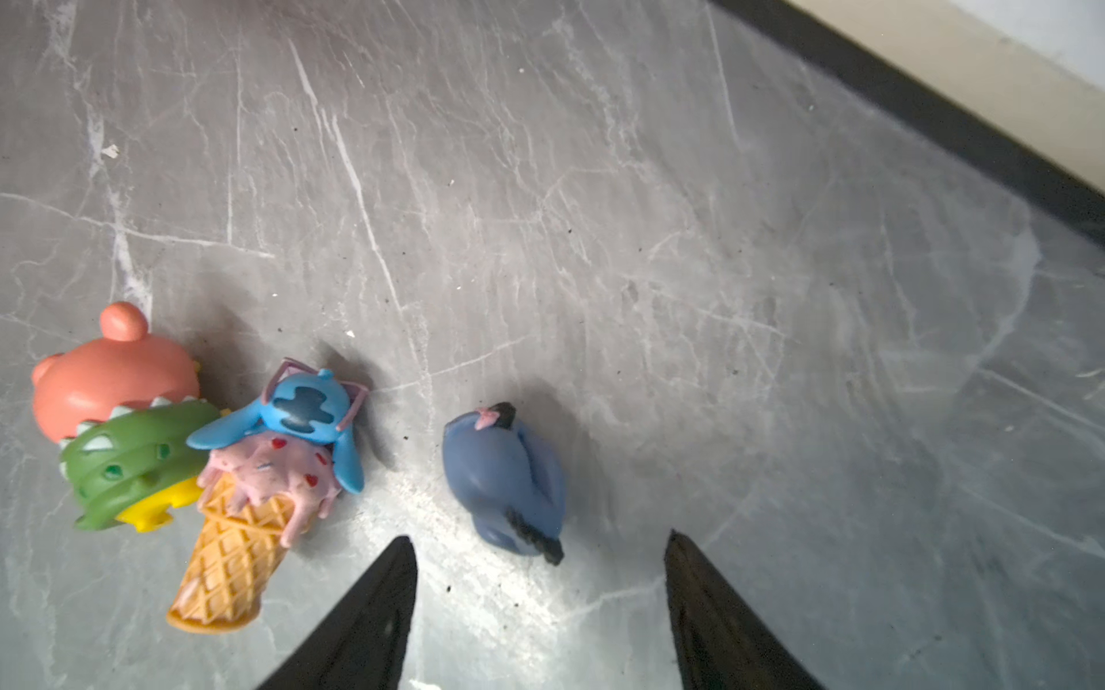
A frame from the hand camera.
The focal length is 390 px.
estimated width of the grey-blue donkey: 32 mm.
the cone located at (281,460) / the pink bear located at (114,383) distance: 58 mm.
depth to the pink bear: 121 mm.
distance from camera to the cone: 121 mm.
